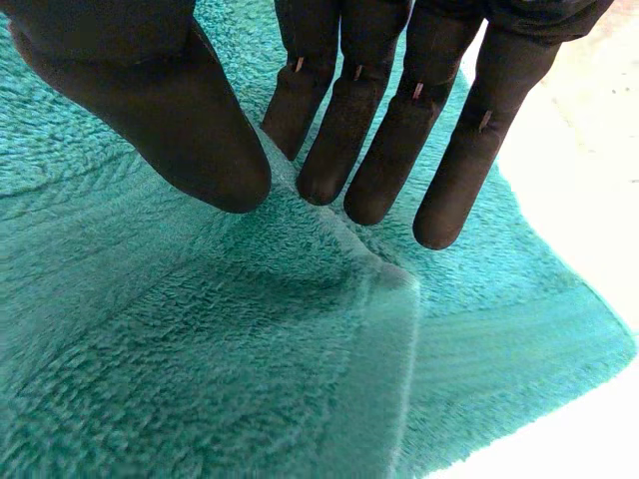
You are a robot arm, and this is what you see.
**How far away from the viewer does the point at (604, 257) sit?
Options: 349mm | 187mm**
349mm

**Please tell me the depth of the point at (605, 221) as seen from the camera.
Options: 211mm | 397mm | 112mm**
397mm

**how far away is the point at (574, 237) from the camera in this shot
Options: 334mm | 497mm**
334mm

